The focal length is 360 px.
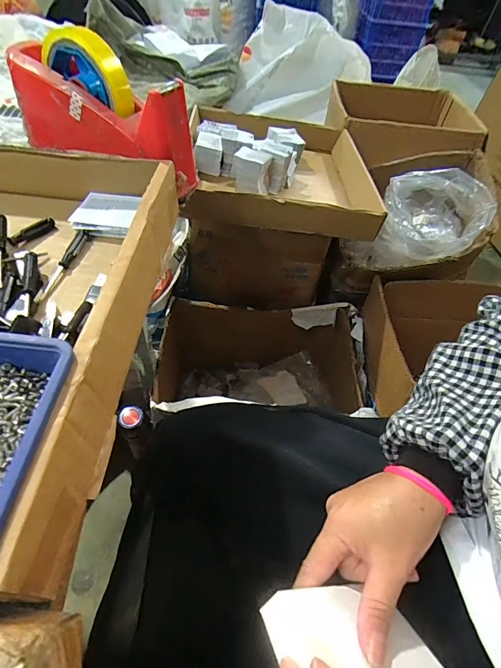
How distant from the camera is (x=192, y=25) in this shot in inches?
82.93

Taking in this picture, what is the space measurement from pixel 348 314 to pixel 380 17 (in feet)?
6.99

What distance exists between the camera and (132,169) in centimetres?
34.9

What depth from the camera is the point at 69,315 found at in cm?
27.8

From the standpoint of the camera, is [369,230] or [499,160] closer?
[369,230]

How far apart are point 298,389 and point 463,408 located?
1.982 feet

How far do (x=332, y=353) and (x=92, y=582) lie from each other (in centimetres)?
74.0

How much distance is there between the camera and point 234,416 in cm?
47.9

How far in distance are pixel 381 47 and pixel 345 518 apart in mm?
2737

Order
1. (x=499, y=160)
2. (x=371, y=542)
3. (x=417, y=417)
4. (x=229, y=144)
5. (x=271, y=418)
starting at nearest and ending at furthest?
(x=371, y=542)
(x=417, y=417)
(x=271, y=418)
(x=229, y=144)
(x=499, y=160)

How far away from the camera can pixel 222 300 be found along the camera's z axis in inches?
35.07

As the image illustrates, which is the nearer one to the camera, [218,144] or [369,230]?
[369,230]

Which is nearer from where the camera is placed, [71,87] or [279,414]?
[71,87]

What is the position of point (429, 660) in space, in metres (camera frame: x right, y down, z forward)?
(0.117, 0.214, 0.236)

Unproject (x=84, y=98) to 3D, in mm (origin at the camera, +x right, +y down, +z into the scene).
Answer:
(-160, -228, 348)

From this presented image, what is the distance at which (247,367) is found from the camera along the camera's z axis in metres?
1.00

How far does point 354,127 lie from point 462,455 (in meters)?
0.84

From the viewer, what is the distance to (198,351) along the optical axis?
0.98 m

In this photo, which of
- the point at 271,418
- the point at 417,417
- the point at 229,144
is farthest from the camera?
the point at 229,144

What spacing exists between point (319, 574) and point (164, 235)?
0.30m

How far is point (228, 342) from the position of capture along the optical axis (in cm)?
91.7

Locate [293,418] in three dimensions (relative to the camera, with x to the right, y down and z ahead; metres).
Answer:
(0.056, 0.110, 0.471)

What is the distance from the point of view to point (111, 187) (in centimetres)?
36.6
